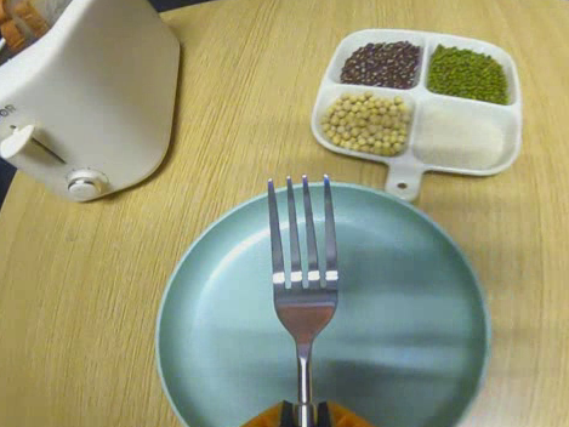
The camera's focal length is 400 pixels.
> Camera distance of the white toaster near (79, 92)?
25.0 cm.
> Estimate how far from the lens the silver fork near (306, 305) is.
14.6 cm.
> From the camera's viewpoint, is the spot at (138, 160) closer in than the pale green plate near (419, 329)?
No.
